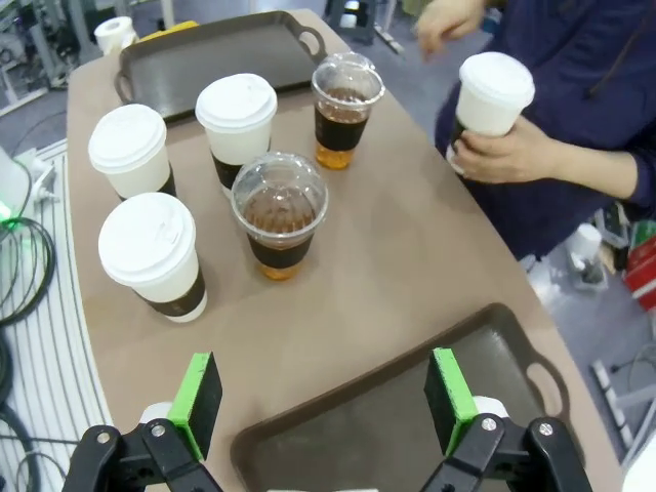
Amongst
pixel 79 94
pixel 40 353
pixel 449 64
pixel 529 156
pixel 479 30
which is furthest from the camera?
pixel 479 30

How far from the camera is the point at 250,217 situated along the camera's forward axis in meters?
0.318

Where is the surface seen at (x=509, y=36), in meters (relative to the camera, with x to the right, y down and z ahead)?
(0.278, -0.336, 0.451)

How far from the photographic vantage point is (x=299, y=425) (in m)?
0.383

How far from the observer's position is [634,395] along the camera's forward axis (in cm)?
122.5

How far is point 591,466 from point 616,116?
0.507 metres

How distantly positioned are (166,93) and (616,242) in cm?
230.9

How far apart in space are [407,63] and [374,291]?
2196 millimetres

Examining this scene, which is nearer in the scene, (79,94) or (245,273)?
(245,273)

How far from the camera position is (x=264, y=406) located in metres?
0.389

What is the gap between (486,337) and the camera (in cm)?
45.8

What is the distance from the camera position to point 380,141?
0.590m

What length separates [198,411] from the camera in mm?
106

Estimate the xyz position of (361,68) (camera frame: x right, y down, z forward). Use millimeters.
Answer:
(39, -225, 405)

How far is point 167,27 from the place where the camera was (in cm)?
183.9

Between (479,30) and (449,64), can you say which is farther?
(479,30)

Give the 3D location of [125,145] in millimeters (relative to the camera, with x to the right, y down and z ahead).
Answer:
(-202, -110, 320)

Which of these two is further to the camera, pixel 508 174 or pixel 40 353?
pixel 40 353

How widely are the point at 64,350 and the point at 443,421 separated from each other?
63.0cm

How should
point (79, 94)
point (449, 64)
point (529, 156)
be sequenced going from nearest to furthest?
point (529, 156) < point (79, 94) < point (449, 64)

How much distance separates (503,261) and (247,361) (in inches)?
15.31

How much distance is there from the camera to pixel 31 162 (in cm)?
62.6

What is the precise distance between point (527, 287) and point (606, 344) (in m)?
1.618
